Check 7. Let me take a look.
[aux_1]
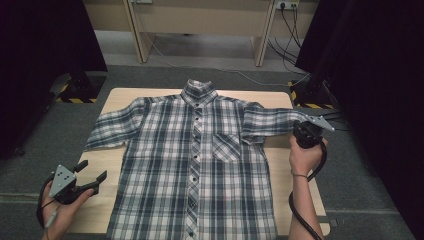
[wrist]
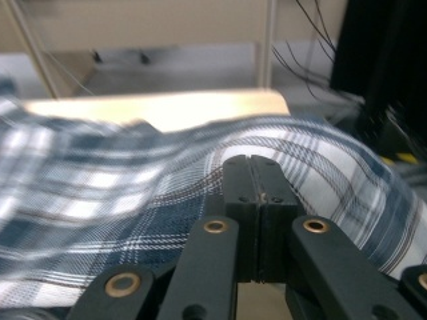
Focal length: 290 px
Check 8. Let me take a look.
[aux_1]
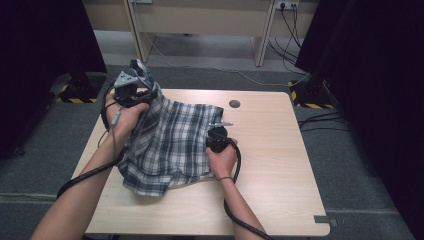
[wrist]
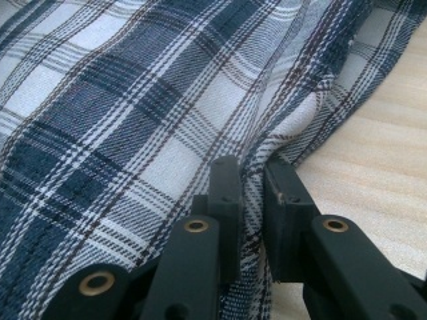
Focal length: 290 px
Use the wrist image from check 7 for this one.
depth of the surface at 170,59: 2.2 m
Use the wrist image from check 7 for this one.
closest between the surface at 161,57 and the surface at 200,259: the surface at 200,259
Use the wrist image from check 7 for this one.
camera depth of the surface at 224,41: 1.5 m
